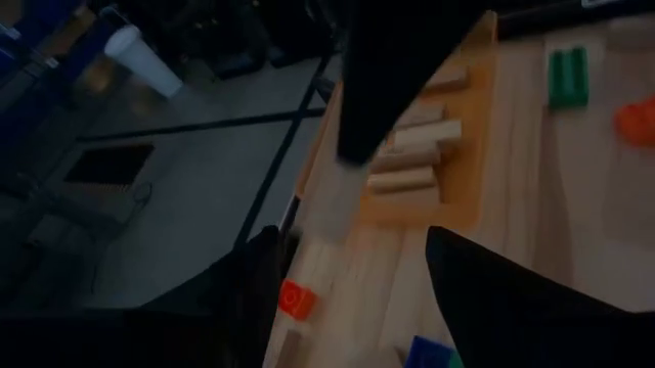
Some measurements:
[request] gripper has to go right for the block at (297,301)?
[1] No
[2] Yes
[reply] [1] No
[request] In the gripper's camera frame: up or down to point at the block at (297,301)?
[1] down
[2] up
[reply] [1] down
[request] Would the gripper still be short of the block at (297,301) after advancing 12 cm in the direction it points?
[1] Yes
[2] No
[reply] [1] Yes
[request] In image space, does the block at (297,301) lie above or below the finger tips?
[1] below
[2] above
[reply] [1] below
